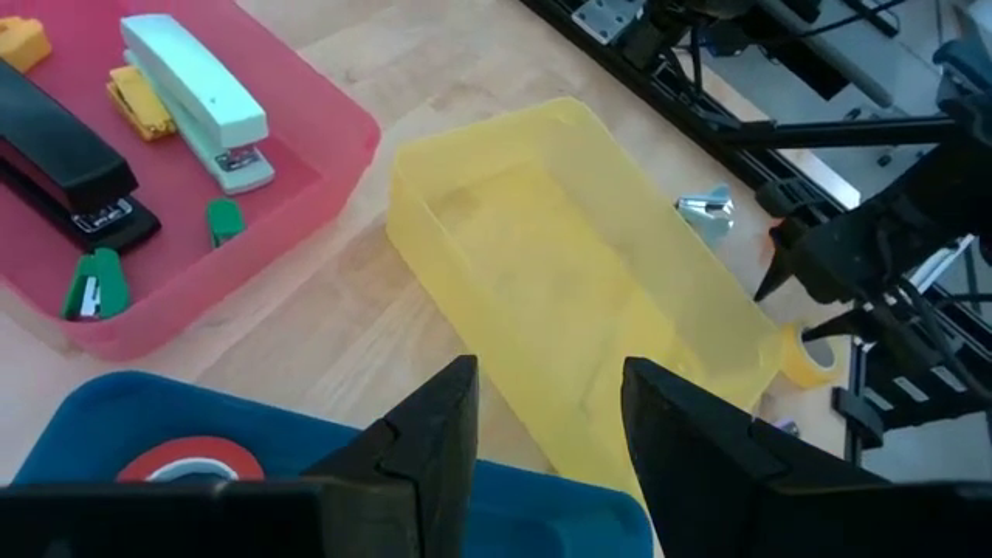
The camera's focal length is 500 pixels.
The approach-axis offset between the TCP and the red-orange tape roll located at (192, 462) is 3.2 inches.
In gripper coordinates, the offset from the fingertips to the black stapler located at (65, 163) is 8.3 inches to the left, 1.2 inches up and 5.4 inches forward.
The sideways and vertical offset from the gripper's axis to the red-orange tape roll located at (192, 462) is 5.7 inches to the left and 3.7 inches down.
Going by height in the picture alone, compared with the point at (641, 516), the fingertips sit higher.
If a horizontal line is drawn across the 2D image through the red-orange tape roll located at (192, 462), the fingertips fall above it.
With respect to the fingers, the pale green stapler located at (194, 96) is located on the left.
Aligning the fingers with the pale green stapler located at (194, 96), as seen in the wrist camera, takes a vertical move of 2.3 inches up.
